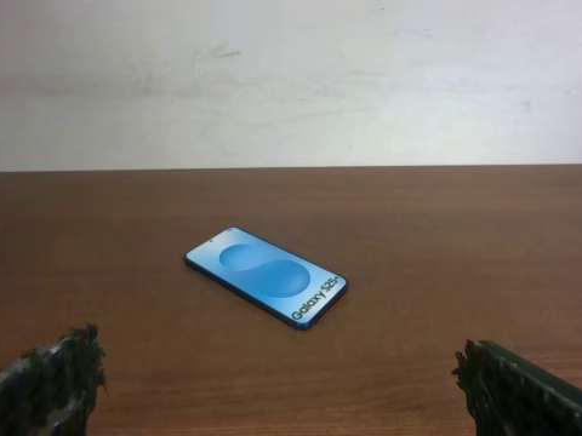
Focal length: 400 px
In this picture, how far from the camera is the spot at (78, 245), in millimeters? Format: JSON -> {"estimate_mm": 442}
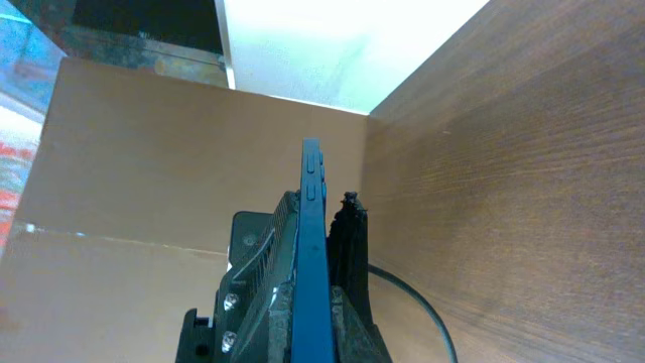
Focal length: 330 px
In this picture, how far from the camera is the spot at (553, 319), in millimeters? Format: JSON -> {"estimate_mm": 276}
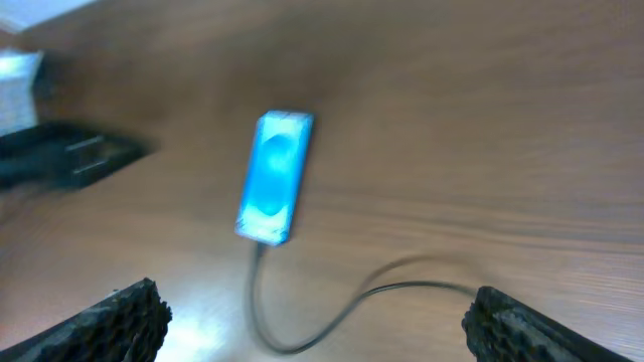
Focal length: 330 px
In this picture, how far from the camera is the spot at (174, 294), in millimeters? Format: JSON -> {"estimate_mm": 489}
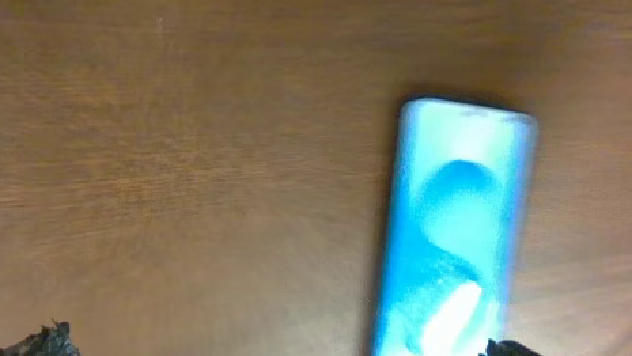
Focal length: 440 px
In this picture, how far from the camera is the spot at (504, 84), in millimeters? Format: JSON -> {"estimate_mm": 223}
